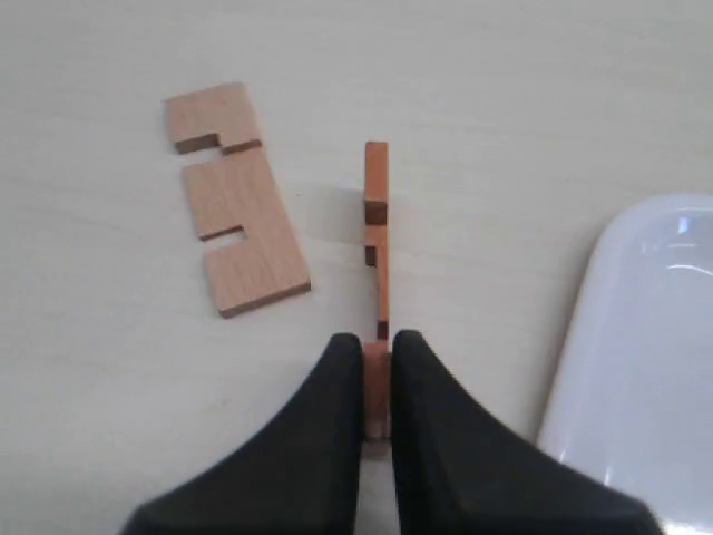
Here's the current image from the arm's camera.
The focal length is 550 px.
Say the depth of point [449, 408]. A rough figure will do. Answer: 83 millimetres
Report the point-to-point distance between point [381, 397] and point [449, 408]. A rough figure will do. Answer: 32 millimetres
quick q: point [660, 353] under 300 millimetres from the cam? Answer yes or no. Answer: Yes
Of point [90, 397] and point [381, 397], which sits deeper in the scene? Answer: Point [90, 397]
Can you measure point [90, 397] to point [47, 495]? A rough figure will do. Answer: 23 millimetres
